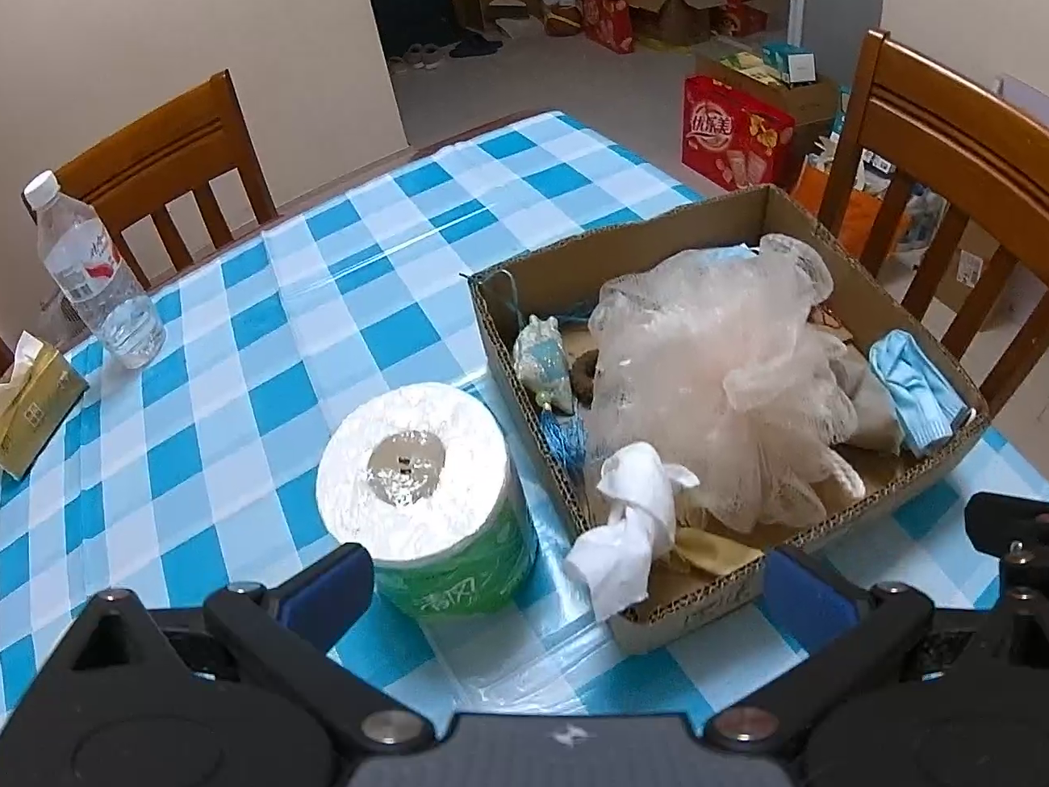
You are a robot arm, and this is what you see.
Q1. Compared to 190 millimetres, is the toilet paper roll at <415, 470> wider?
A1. no

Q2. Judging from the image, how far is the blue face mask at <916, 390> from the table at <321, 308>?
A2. about 469 millimetres

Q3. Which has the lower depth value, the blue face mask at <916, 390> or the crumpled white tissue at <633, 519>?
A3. the crumpled white tissue

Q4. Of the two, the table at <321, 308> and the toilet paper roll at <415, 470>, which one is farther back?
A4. the table

